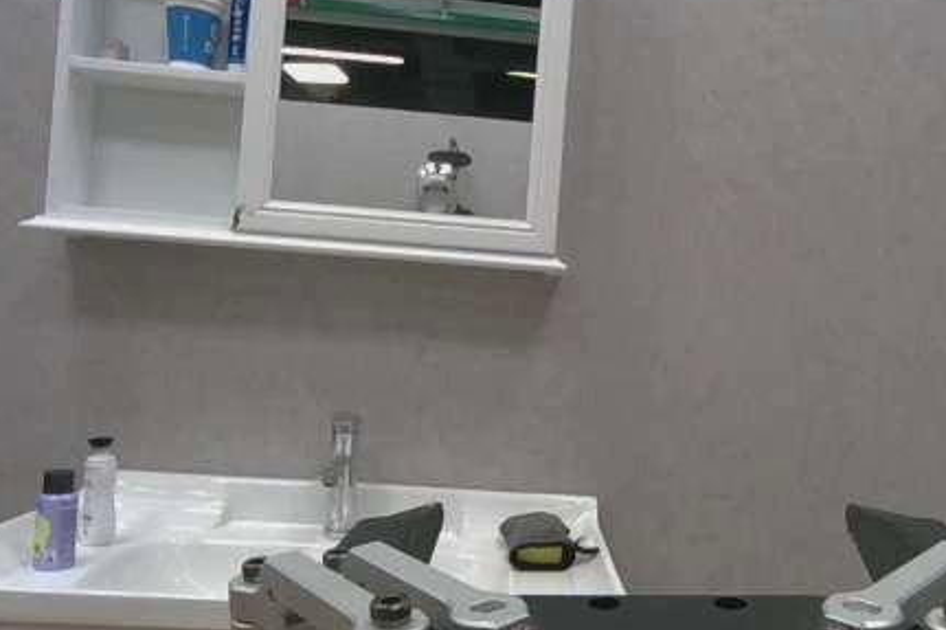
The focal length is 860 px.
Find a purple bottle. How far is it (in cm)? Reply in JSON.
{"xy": [55, 523], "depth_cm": 102.9}
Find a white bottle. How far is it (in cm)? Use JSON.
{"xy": [99, 490], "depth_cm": 114.7}
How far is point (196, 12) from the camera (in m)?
1.251
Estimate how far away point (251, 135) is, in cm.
123.1
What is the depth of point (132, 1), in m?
1.299
